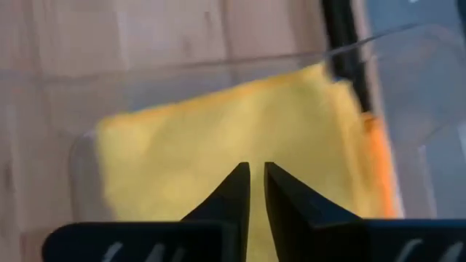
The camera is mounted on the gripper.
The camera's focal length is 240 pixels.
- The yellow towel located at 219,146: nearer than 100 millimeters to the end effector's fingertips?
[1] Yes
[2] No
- [1]
